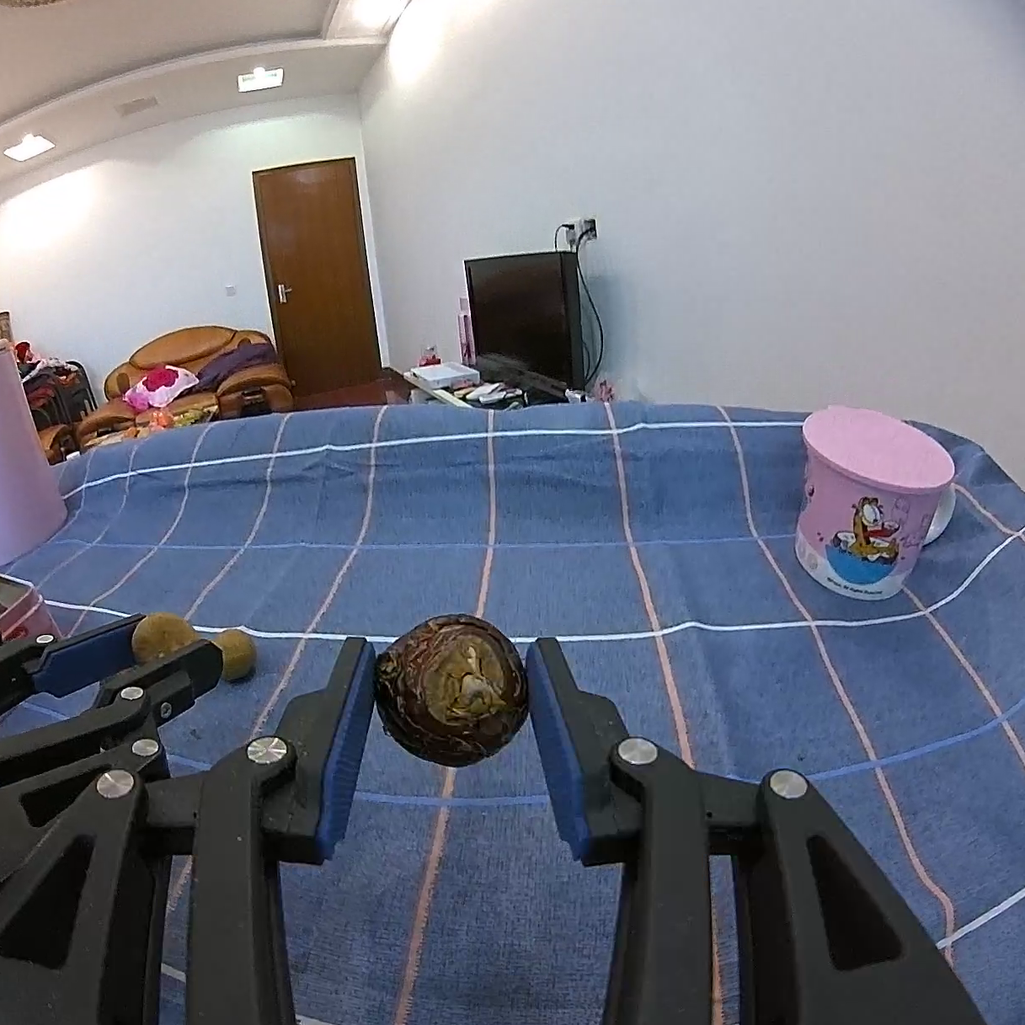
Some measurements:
How much distance separates the camera from the pink cartoon mug at (878, 479)?
19.1 centimeters
How much distance separates the camera from the bigger dark mottled fruit at (451, 688)?
10.7 centimeters
In the real world, how wide is the bigger dark mottled fruit at (451, 688)?
3.4 centimeters
Estimate the distance that separates the pink cartoon mug at (878, 479) and the bigger dark mottled fruit at (451, 688).
23.6 centimeters
